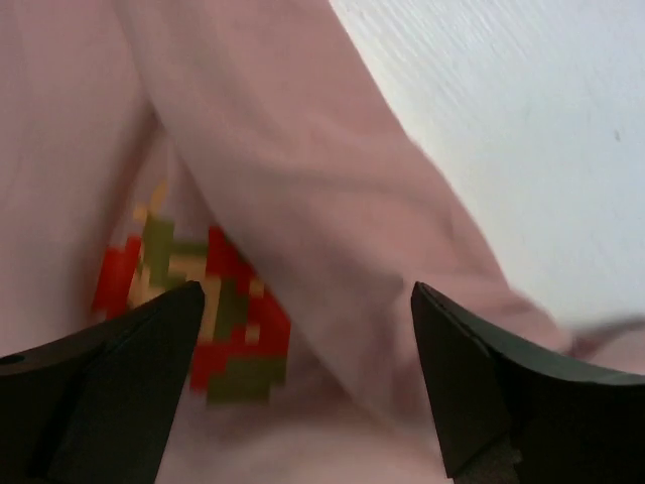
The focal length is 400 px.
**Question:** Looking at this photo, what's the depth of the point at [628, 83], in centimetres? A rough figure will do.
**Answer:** Its depth is about 19 cm.

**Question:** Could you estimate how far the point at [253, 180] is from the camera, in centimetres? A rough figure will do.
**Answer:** It's about 15 cm away.

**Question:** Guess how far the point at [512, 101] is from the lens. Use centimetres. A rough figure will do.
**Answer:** That's 18 cm.

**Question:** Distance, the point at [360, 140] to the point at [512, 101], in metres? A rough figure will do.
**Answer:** Approximately 0.08 m.

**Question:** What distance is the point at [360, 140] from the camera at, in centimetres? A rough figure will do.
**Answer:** About 17 cm.

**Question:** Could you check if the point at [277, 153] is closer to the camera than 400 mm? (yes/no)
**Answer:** yes

